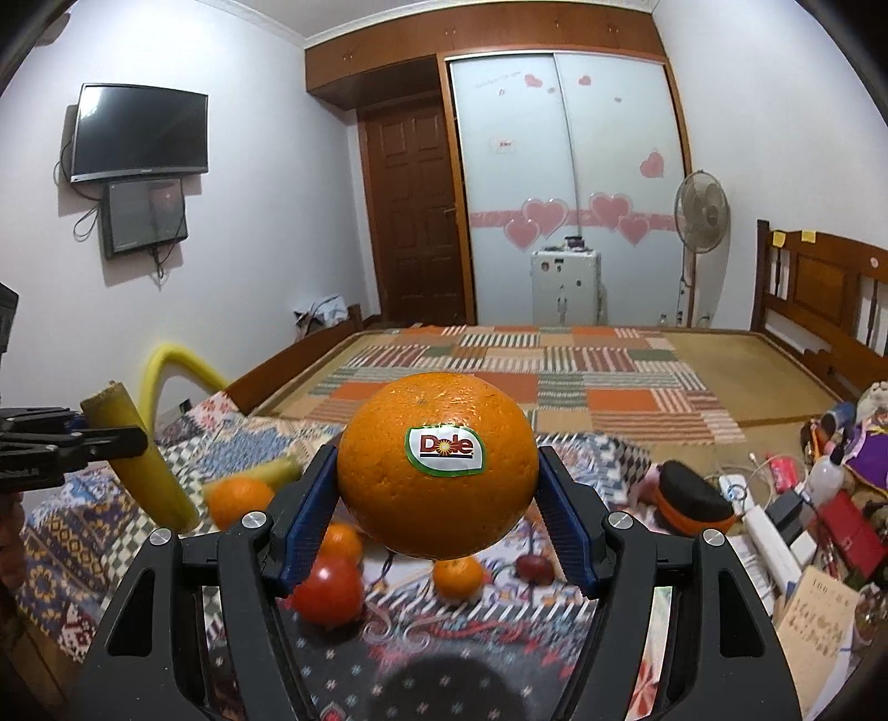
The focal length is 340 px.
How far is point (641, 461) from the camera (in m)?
0.373
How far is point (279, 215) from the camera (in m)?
1.811
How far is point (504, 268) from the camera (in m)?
2.096
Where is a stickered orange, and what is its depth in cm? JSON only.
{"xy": [436, 469], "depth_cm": 8.3}
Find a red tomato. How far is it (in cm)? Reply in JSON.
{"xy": [328, 599], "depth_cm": 15.9}
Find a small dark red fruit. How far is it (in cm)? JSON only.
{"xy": [534, 569], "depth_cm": 19.4}
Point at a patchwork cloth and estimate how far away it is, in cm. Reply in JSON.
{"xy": [615, 381], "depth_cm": 83.9}
